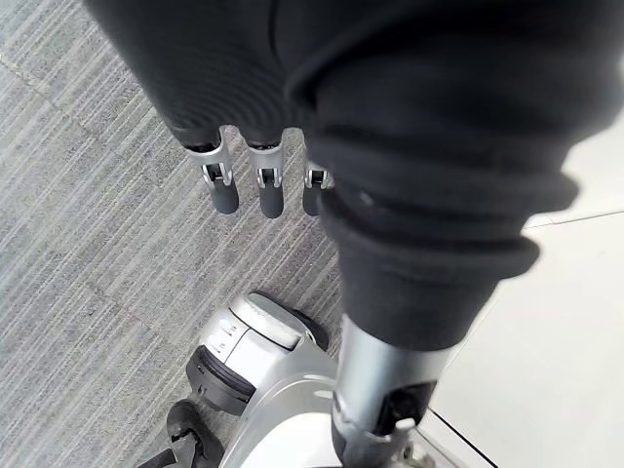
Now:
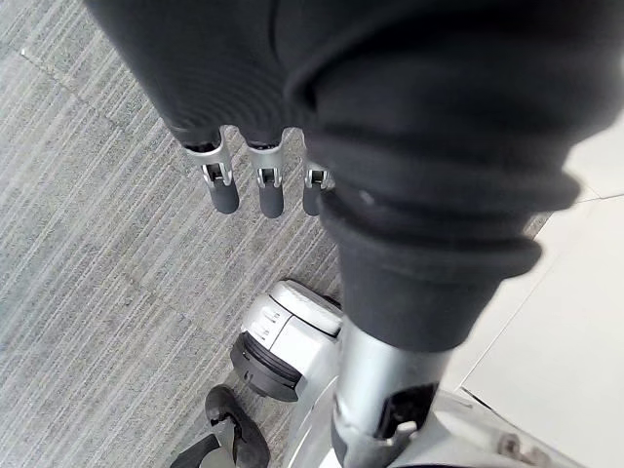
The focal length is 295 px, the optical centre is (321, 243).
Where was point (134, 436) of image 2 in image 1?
[90, 452]
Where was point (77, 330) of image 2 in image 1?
[36, 339]
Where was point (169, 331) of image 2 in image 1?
[132, 342]
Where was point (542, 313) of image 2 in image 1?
[497, 330]
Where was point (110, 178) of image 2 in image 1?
[80, 185]
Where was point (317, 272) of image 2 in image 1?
[287, 286]
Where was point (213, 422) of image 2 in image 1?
[173, 438]
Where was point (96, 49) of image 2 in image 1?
[73, 58]
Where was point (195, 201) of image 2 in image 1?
[167, 211]
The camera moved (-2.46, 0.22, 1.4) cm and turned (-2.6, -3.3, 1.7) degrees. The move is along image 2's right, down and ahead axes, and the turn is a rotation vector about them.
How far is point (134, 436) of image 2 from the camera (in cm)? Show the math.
Match in image 1: (90, 452)
Lens distortion: small
With the camera's turn undone = (90, 452) rotated by (2.6, 3.3, -1.7) degrees = (128, 431)
Shift in x = 128 - 134 = -6 px, too small to triangulate
Estimated depth ~ 63.1 cm
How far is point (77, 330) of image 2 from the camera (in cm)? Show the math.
Match in image 1: (36, 339)
Lens distortion: small
With the camera's turn undone = (36, 339) rotated by (2.6, 3.3, -1.7) degrees = (73, 328)
Shift in x = 73 - 77 = -4 px, too small to triangulate
Estimated depth ~ 61.2 cm
